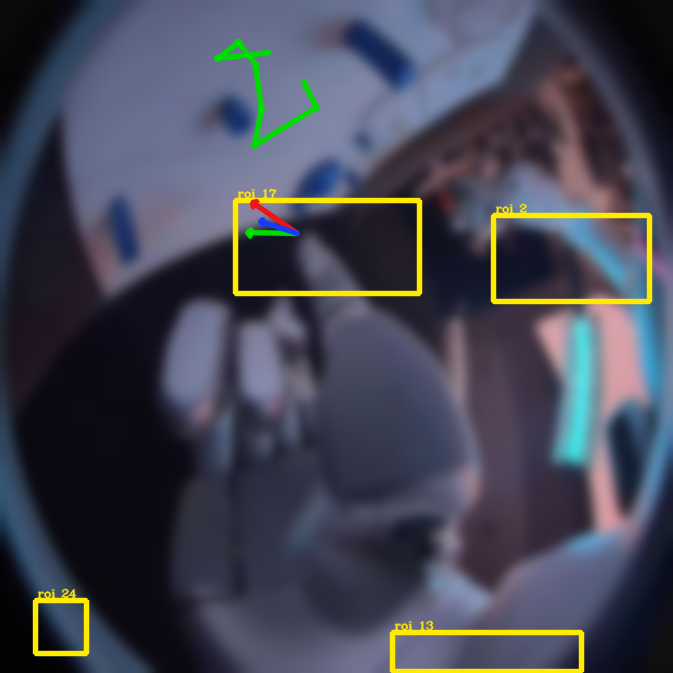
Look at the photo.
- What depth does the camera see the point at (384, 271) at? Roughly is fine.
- 4 ft
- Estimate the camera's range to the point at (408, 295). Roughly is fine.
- 5 ft
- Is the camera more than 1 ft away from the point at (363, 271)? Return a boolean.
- true
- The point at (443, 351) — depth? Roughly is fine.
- 7 ft
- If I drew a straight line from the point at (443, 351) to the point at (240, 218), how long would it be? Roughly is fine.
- 8 ft
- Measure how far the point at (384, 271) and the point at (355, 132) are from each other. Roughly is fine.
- 4 ft
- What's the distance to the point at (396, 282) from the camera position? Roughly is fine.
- 5 ft
